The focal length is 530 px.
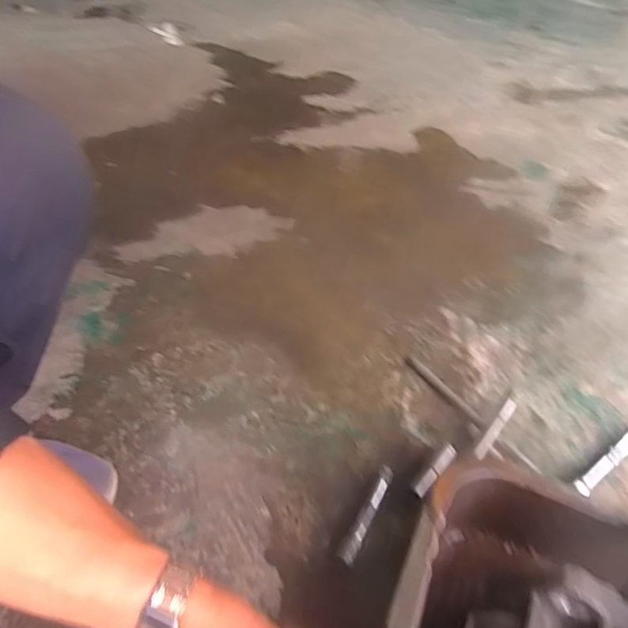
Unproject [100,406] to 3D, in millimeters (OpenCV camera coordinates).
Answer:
(-264, 115, 650)

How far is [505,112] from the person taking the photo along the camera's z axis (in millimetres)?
1531

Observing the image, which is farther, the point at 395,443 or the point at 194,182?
the point at 194,182

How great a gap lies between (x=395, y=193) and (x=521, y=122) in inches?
24.35

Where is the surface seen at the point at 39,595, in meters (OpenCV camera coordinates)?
(-0.142, 0.146, 0.273)

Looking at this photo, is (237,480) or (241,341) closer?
(237,480)

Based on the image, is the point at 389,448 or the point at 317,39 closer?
the point at 389,448

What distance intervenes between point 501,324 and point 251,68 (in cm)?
123.8

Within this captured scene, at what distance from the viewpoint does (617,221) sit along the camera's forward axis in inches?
43.10

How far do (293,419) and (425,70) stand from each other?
4.943 ft

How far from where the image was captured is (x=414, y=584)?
1.413ft

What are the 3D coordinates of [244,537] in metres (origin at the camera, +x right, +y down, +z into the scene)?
(-0.071, 0.230, 0.543)

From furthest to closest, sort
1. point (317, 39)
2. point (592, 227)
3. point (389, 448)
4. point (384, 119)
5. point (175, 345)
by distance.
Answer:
point (317, 39) → point (384, 119) → point (592, 227) → point (175, 345) → point (389, 448)

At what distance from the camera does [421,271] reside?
0.90 m

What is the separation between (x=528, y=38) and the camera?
213.3 cm

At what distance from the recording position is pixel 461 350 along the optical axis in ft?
2.54

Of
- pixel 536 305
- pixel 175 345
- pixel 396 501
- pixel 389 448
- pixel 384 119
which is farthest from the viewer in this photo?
pixel 384 119

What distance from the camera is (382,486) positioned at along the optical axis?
0.58m

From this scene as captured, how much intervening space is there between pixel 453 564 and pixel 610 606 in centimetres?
20.3

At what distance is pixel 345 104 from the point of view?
146.4 centimetres

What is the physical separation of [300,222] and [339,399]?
0.42 metres

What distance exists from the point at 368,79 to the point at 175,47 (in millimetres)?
628

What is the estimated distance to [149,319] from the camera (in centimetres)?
77.6
